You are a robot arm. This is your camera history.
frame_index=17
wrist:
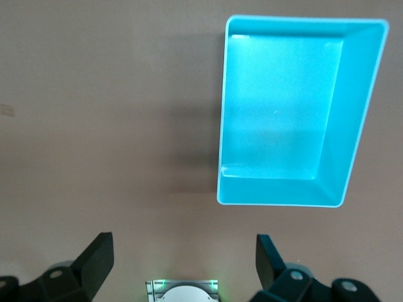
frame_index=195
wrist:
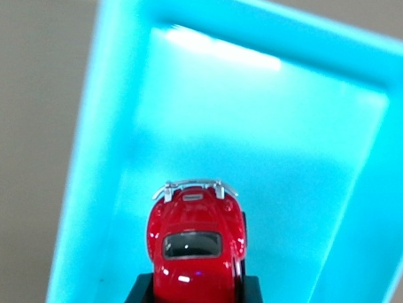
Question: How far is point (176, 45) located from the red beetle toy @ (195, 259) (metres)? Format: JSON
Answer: {"result_m": 0.226}

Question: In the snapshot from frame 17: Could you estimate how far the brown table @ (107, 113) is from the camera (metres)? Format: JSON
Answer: {"result_m": 0.510}

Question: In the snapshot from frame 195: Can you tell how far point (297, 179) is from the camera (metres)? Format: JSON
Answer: {"result_m": 0.326}

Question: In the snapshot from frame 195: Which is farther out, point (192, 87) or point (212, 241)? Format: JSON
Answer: {"result": "point (192, 87)"}

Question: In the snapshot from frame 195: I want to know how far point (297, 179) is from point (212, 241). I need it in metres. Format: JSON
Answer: {"result_m": 0.206}

